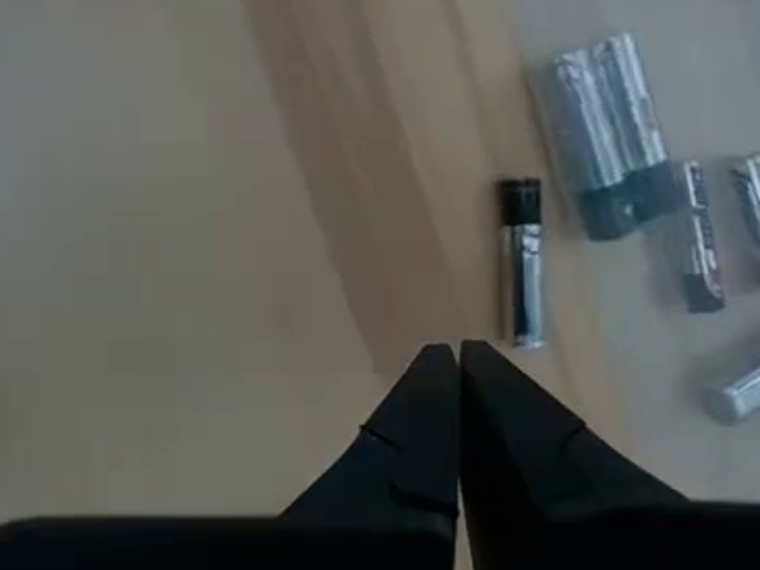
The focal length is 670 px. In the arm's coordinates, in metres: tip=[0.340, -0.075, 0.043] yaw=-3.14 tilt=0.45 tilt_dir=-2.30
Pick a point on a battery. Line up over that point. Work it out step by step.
Battery: pixel (700, 272)
Spot straight below the gripper: (353, 323)
Error right in the picture ≈ 0.103 m
Error up in the picture ≈ 0.011 m
Picture right, in the arm's axes = (cos(yaw), sin(yaw)) = (cos(-3.14), sin(-3.14)) = (-1.000, -0.002)
Picture up, in the arm's axes = (-sin(yaw), cos(yaw)) = (0.002, -1.000)
Move = error right · picture right + error up · picture up = 0.103 · (-1.000, -0.002) + 0.011 · (0.002, -1.000) = (-0.103, -0.011) m
New position = tip + move = (0.340, -0.075) + (-0.103, -0.011) = (0.237, -0.086) m
Length of the move = √((-0.103)² + (-0.011)²) = 0.104 m
Lined up already (within 0.02 m)? 0.104 ≥ 0.02, so no
